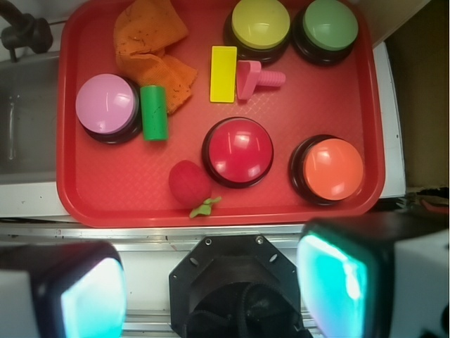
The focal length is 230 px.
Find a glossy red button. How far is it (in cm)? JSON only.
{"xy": [238, 151], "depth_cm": 25.8}
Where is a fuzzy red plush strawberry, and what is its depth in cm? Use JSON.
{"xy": [188, 184], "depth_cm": 24.7}
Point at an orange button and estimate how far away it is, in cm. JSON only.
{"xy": [332, 168], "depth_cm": 26.2}
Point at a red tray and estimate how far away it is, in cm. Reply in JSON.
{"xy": [71, 140], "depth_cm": 28.1}
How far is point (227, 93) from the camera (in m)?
0.286
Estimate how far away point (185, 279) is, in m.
0.260
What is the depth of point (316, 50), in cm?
28.0
